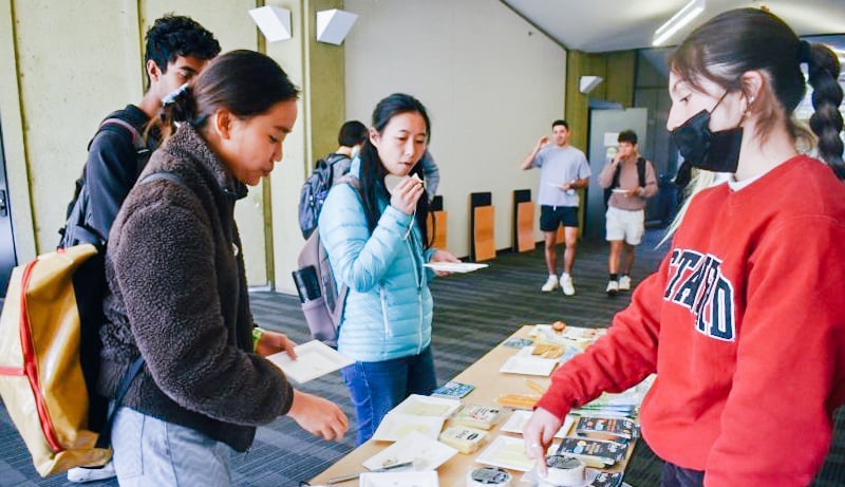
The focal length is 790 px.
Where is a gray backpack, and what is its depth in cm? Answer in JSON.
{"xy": [321, 285], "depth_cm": 213.2}
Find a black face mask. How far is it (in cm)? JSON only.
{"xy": [706, 146], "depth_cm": 123.9}
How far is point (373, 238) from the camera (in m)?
1.896
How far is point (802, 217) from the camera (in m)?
1.079
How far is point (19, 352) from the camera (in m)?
1.243
